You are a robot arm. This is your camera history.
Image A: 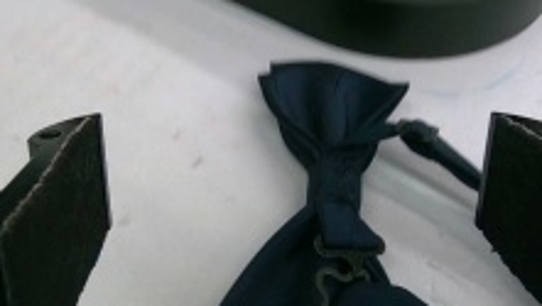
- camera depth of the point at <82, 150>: 3.5 inches
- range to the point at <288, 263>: 6.3 inches
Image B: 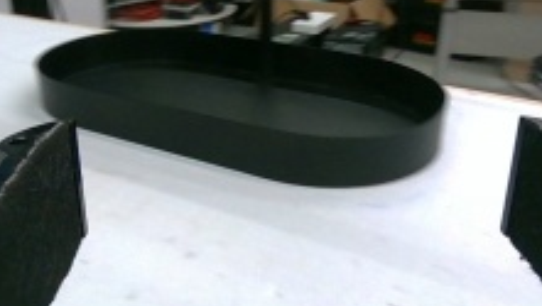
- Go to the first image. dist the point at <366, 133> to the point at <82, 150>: 4.4 inches
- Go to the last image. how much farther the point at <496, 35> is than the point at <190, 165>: 55.9 inches
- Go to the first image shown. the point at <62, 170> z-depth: 3.2 inches
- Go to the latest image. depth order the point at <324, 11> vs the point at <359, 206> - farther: The point at <324, 11>
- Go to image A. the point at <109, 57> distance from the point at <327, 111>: 3.9 inches
